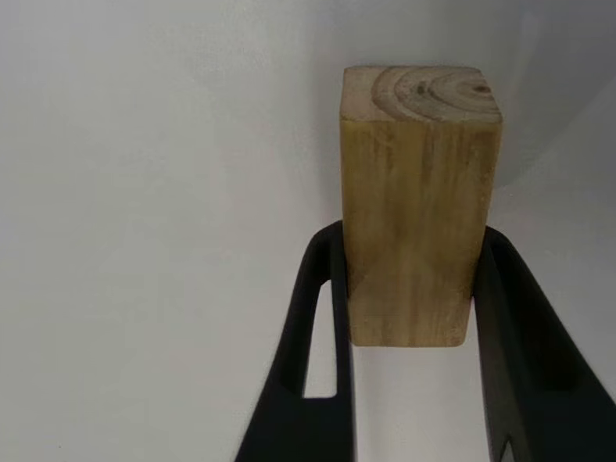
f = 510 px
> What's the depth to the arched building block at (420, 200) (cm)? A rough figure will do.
Somewhere near 9cm.
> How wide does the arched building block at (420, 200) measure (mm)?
About 28mm.
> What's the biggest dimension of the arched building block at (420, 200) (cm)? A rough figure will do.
My estimate is 6cm.
